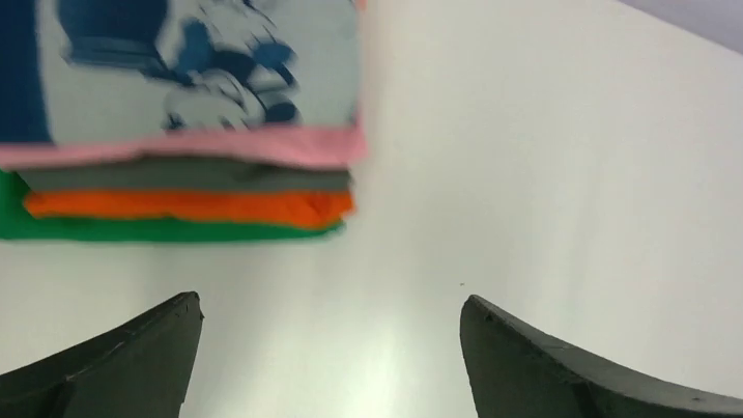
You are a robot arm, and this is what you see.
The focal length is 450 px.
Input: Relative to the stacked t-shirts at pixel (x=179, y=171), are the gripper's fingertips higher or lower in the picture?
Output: lower
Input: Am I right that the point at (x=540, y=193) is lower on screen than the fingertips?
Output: no
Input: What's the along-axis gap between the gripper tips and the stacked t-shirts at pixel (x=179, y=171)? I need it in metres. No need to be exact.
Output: roughly 0.13 m
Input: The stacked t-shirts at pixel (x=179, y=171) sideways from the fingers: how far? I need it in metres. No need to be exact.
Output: left: 0.09 m
